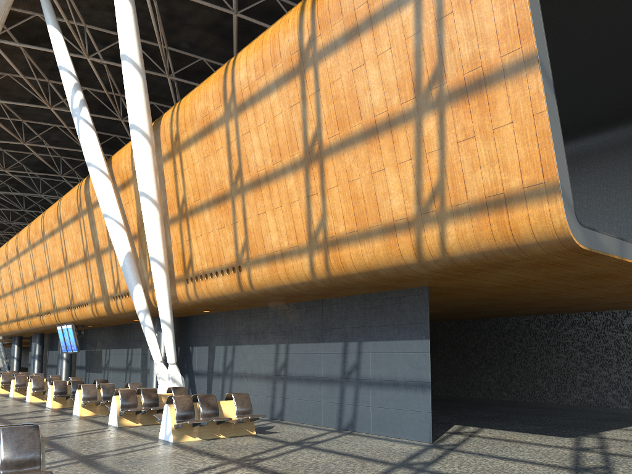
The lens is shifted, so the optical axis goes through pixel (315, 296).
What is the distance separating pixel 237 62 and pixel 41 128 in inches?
1276

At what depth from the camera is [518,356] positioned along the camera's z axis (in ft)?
67.4

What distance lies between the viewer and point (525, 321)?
20.4 meters

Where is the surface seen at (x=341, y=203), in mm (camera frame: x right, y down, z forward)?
(458, -1657, 9724)

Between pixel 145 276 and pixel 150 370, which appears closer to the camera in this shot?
pixel 145 276

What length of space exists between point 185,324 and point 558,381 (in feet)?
43.6

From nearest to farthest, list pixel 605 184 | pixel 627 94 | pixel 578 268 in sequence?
pixel 578 268, pixel 627 94, pixel 605 184

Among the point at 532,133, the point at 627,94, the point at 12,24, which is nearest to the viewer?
the point at 532,133

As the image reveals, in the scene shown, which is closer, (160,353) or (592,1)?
(592,1)

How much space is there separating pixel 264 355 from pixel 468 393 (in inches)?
422

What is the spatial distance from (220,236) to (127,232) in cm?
509

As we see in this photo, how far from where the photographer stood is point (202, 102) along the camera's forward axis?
12.6 meters

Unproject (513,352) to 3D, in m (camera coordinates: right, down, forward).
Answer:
(7.51, 2.16, 20.72)

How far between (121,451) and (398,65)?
7.87 m

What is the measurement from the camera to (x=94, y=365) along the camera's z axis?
26.0 meters

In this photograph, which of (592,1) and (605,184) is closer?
(592,1)

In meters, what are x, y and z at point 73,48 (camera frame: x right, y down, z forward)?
(-12.38, -12.66, 27.81)

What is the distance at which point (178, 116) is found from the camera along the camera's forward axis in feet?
44.6

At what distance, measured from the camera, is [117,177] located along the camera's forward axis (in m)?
17.0

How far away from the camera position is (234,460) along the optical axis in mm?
8682

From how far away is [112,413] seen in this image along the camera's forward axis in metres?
13.1

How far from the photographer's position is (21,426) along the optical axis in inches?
244

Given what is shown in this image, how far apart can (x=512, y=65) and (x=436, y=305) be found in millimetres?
8504
